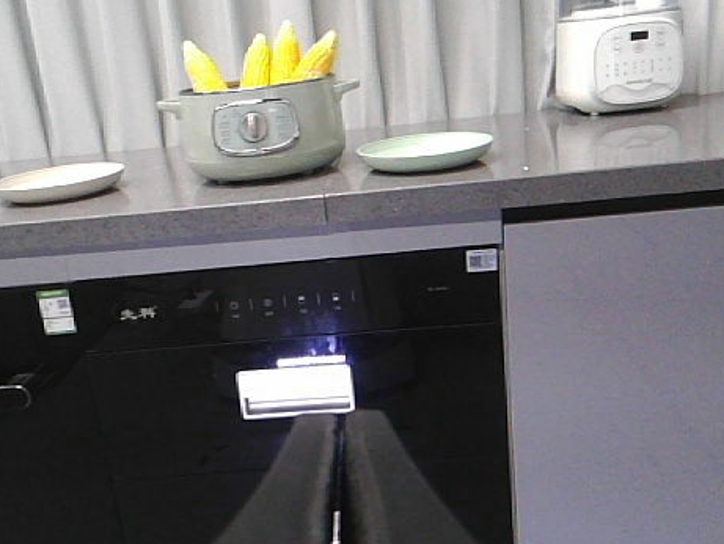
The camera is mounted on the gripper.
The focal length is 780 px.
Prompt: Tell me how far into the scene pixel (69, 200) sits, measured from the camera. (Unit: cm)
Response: About 115.1 centimetres

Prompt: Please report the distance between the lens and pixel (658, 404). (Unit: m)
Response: About 1.111 metres

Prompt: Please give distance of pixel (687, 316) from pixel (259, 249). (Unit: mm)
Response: About 582 millimetres

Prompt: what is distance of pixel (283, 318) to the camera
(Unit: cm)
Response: About 108.6 centimetres

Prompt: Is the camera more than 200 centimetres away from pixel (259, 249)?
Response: No

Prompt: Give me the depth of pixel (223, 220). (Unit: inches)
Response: About 40.6 inches

